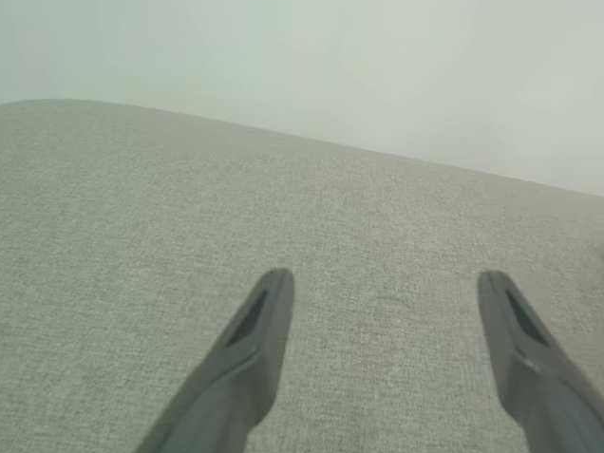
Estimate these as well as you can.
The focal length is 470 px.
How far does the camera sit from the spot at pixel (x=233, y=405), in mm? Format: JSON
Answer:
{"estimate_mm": 76}
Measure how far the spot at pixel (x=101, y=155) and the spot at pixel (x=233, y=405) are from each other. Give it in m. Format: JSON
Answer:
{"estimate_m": 0.332}
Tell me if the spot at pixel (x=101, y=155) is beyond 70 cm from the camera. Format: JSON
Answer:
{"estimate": false}
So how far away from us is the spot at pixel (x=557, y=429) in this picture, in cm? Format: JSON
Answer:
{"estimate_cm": 6.3}
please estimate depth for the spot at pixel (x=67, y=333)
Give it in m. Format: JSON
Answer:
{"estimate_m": 0.220}
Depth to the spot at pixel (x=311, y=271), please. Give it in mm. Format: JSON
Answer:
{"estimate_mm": 267}
